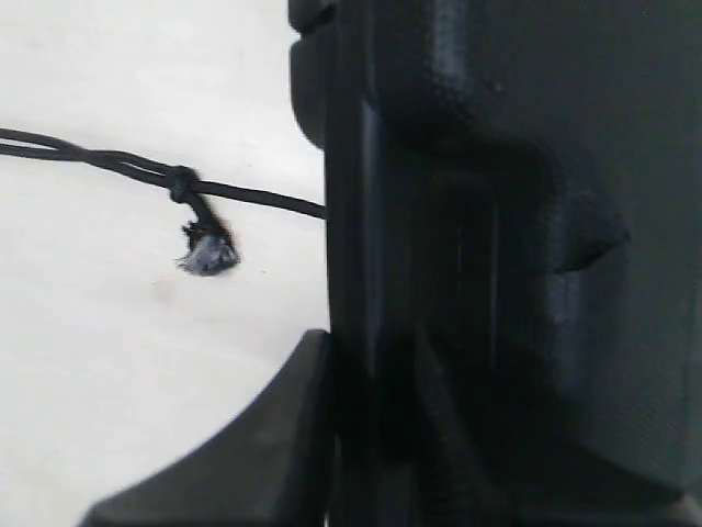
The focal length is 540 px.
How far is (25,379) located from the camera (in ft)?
1.193

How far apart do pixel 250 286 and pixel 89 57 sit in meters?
0.170

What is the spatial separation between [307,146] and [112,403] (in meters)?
0.208

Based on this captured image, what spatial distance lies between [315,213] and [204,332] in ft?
0.335

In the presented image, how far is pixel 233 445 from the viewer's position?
0.072 metres

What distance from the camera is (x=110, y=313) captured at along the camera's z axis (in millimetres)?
345

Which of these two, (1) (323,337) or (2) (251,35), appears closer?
(1) (323,337)

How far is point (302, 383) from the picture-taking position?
0.297 ft

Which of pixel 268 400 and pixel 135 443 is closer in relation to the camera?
pixel 268 400

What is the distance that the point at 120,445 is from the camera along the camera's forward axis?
35.2 centimetres

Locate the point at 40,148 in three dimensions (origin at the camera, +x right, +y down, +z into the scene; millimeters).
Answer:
(-194, -59, 342)

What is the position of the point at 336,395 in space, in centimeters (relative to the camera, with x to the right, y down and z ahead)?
(-0.3, 2.9, 10.2)

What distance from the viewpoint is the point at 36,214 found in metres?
0.349

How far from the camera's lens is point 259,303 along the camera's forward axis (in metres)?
0.322

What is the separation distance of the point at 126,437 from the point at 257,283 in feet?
0.449

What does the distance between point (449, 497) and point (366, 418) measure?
0.033 metres

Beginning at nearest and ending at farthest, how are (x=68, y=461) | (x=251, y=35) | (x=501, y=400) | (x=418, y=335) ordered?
(x=501, y=400) → (x=418, y=335) → (x=251, y=35) → (x=68, y=461)

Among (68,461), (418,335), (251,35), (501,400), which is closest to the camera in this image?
(501,400)

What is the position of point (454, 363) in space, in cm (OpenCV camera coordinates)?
(1.9, 2.1, 9.6)

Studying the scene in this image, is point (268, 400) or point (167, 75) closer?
point (268, 400)

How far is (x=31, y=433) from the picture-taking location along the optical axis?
36.6 centimetres

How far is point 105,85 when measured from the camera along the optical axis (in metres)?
0.330
